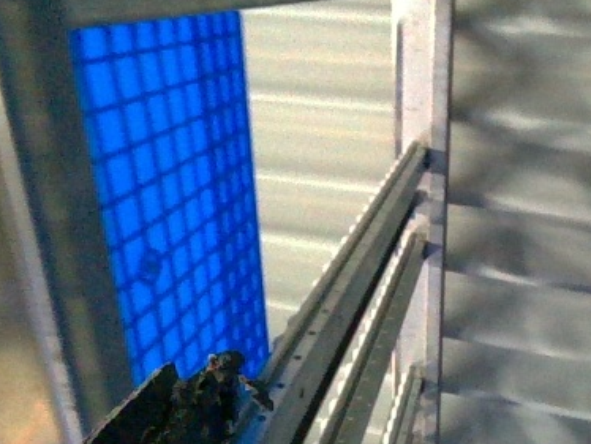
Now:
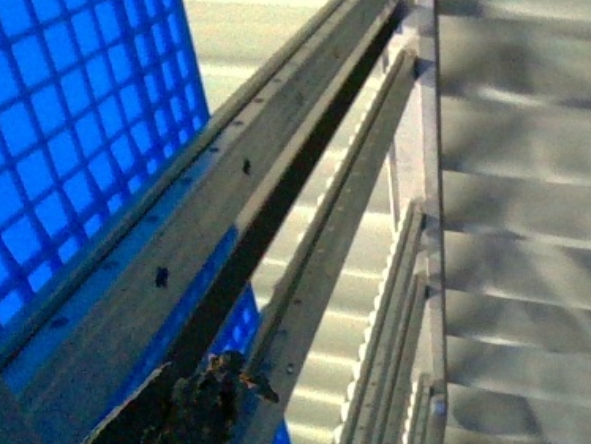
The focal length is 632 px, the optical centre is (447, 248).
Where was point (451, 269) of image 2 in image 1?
[445, 429]
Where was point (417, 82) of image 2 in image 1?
[426, 263]
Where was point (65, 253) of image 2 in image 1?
out of view
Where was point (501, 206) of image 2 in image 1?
[495, 372]
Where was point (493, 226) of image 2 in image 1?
[487, 391]
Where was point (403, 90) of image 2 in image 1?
[413, 271]
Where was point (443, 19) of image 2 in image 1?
[451, 207]
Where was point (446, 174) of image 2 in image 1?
[446, 341]
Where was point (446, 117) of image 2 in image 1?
[448, 290]
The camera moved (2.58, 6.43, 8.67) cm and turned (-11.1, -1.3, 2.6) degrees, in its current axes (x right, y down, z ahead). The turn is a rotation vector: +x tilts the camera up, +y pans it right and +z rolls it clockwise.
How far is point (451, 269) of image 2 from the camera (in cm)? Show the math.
Match in image 1: (445, 429)
Lens distortion: small
With the camera's turn undone = (445, 429) rotated by (11.1, 1.3, -2.6) degrees = (464, 302)
Shift in y = 302 − 269 = 33 px
Pixels from centre = 302 − 248 = 54 px
Depth = (focal length × move down − pixels from centre × move ahead) ÷ shift = (632 × 6.43 − 54 × 8.67) ÷ 33 = (4063.76 − 468.18) ÷ 33 = 3595.58 ÷ 33 = 109.0 cm
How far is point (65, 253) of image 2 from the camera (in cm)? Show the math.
Match in image 1: out of view, so can't triangulate
Depth ≈ 26.0 cm
